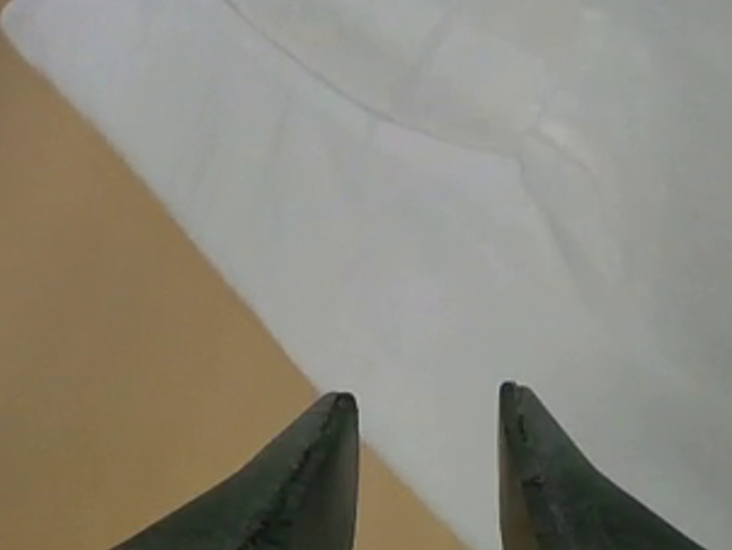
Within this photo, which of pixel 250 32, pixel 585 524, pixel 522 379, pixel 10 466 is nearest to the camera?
pixel 585 524

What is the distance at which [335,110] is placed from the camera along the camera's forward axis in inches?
13.66

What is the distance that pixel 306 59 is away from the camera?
36.4 centimetres

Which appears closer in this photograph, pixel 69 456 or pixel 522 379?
pixel 522 379

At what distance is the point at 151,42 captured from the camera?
1.472ft

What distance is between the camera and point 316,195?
0.35 m

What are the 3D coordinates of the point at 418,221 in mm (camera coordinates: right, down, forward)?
(17, -17, 307)

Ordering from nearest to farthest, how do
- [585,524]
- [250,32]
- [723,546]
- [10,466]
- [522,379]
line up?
[585,524], [723,546], [522,379], [250,32], [10,466]

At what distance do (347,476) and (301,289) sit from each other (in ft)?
0.68

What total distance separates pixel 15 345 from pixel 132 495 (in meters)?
0.14

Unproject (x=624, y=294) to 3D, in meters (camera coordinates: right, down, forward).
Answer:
(0.068, 0.005, 0.249)

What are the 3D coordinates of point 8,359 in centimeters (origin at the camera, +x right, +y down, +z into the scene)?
(-18.2, 4.4, 50.9)

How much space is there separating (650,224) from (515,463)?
15.0 cm

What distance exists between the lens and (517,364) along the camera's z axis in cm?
26.9

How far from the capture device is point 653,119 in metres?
0.25

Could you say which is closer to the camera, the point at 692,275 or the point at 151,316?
the point at 692,275

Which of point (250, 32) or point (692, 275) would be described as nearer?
point (692, 275)

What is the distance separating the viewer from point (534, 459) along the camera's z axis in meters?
0.11

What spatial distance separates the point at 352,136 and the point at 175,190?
4.33 inches

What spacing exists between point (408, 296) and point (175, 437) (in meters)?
0.14

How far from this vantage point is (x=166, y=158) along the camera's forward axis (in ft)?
1.40

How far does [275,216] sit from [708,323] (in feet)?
0.59

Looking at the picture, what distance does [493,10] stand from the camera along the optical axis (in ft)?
0.99
